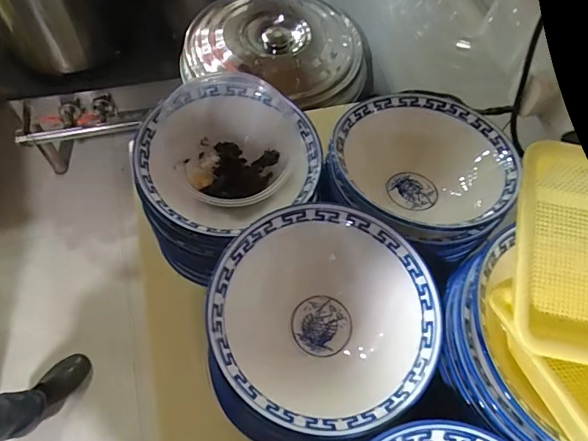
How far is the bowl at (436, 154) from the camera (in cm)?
48.8
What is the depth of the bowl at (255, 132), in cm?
48.2
